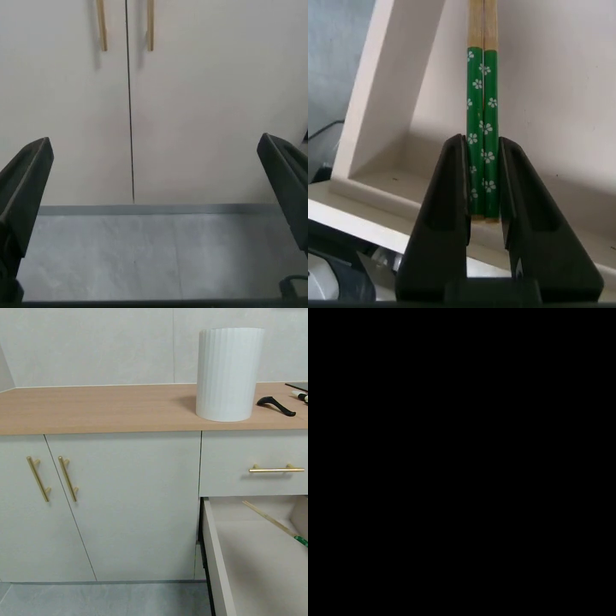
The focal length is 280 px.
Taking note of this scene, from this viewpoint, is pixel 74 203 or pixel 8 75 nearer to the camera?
pixel 8 75

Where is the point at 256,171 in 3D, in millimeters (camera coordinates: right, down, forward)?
(270, 47, 745)

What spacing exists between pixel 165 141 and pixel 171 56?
0.668ft

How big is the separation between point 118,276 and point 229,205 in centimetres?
41.0

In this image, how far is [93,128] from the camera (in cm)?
62.7

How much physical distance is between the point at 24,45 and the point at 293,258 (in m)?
0.861

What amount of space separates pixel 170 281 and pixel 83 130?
458mm

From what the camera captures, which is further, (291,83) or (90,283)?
(90,283)

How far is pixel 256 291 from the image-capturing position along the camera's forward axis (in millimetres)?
722

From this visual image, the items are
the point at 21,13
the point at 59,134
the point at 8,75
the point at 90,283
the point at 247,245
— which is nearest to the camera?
the point at 21,13

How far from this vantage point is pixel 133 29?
0.497 metres

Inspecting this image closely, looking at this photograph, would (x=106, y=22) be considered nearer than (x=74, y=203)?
Yes

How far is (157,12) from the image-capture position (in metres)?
0.482

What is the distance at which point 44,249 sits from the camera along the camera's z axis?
2.586 feet

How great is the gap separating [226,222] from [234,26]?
1.942ft

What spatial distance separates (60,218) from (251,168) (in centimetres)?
59.8

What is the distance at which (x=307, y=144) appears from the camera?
67.8cm

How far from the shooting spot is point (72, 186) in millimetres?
740

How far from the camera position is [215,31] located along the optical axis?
0.508 meters

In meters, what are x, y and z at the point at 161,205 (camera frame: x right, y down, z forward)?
(0.022, 0.165, 0.883)

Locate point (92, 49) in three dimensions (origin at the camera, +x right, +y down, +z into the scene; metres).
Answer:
(-0.115, -0.196, 0.513)

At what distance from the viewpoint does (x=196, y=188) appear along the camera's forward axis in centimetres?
77.5

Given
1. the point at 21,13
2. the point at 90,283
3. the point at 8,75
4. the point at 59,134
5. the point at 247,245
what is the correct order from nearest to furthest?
the point at 21,13
the point at 8,75
the point at 59,134
the point at 90,283
the point at 247,245
